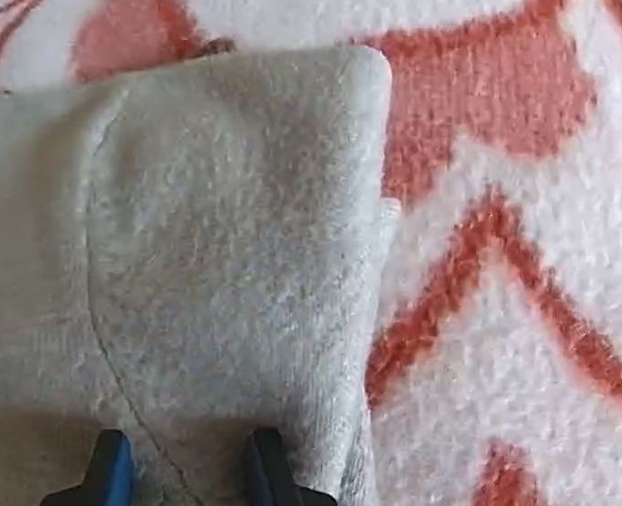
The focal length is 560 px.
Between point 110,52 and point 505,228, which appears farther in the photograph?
point 110,52

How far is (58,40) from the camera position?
0.846ft

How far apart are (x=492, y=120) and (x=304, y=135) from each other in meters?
0.090

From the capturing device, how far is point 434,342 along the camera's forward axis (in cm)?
16.3

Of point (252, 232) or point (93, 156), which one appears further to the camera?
point (93, 156)

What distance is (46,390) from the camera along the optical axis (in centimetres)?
11.3

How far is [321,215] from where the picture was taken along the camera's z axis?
12.1 cm

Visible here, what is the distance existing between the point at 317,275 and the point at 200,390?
0.034m

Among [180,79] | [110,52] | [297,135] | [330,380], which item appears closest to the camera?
[330,380]

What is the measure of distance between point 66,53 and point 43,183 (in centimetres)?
13.1

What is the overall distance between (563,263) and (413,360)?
0.059m

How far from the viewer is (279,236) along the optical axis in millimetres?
120

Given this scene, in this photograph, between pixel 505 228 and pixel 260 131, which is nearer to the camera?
pixel 260 131

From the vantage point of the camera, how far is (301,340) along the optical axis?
10.9 centimetres

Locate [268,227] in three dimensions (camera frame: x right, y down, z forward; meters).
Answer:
(-0.009, -0.006, 0.122)

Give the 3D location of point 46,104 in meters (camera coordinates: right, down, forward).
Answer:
(-0.102, -0.061, 0.198)

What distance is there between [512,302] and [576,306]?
22 millimetres

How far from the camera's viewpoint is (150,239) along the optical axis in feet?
0.424

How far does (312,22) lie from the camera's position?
8.38 inches

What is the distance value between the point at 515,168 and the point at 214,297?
119mm

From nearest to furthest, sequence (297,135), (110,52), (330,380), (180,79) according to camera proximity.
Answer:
1. (330,380)
2. (297,135)
3. (180,79)
4. (110,52)

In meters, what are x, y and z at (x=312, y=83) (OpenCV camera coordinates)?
(0.002, -0.044, 0.141)

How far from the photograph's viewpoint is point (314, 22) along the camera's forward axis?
8.37 inches
